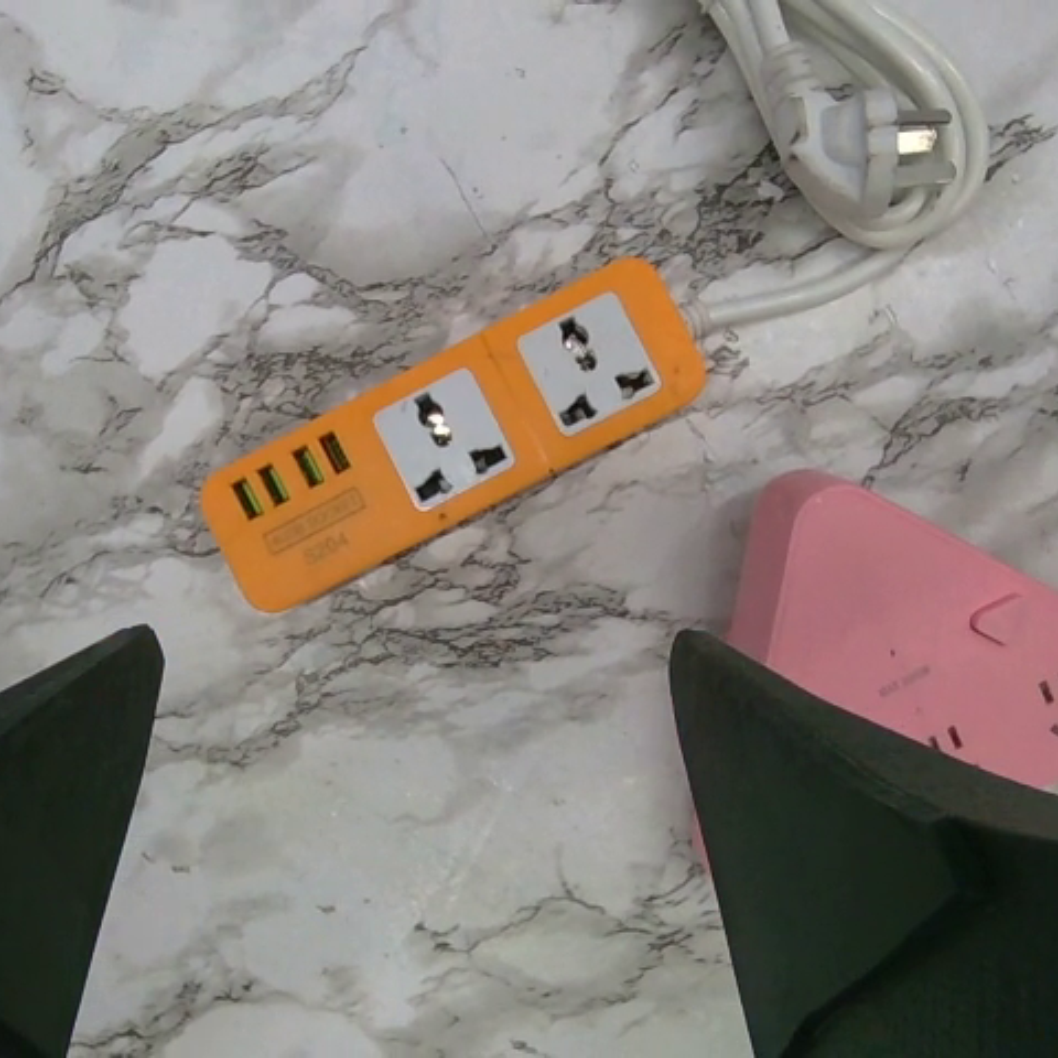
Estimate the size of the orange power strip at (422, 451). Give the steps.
Actual size: about 15.8 cm
Edges: (223, 553), (682, 318)
Apparent size = sqrt((682 - 223)^2 + (553 - 318)^2) = 516 px
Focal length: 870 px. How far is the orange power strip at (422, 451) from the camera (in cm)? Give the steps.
Distance = focal length * actual size / apparent size = 870 * 15.8 / 516 = 26.6 cm
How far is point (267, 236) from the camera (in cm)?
30.1
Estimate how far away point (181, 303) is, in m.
0.303
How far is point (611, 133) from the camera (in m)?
0.291
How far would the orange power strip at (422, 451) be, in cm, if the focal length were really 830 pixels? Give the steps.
Distance = focal length * actual size / apparent size = 830 * 15.8 / 516 = 25.4 cm
